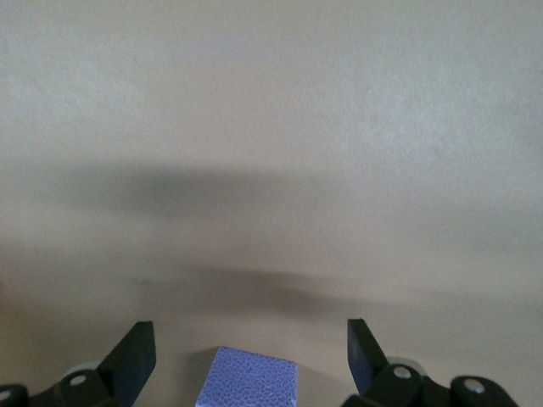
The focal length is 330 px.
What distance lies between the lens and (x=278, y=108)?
21.2 cm

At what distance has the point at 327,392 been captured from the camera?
239 millimetres

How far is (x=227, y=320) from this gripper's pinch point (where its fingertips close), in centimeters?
8.0

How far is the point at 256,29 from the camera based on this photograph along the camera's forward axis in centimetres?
20.5

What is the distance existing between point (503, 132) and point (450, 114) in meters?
0.035

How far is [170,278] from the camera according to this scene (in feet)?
0.773

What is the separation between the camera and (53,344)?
0.826ft

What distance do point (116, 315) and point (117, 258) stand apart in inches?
1.78

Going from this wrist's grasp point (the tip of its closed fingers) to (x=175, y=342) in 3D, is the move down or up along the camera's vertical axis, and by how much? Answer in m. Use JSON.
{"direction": "down", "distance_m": 0.043}

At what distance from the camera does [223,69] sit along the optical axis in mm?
211

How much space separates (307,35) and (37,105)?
7.42 inches

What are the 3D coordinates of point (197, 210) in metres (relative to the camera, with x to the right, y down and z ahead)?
(-0.053, 0.004, 0.226)

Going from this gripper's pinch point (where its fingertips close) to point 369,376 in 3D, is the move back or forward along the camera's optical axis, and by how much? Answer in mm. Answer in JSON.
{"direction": "back", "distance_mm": 49}

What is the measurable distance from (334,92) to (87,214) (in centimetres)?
19.0

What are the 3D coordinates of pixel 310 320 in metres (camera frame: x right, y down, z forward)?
(0.026, 0.082, 0.232)

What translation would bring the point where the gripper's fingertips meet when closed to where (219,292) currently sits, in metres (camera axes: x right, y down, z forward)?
(-0.028, 0.003, 0.070)

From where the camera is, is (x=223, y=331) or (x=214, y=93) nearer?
(x=214, y=93)

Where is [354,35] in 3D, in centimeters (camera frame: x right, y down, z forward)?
(5.0, -10.5, 20.1)

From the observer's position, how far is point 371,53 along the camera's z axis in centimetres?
20.2

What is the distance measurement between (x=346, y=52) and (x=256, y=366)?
21.9 centimetres

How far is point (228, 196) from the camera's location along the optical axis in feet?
0.732

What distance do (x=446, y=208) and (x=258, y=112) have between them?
13.8 centimetres

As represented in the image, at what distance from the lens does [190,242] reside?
23.0cm

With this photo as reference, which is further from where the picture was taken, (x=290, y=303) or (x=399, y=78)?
(x=290, y=303)
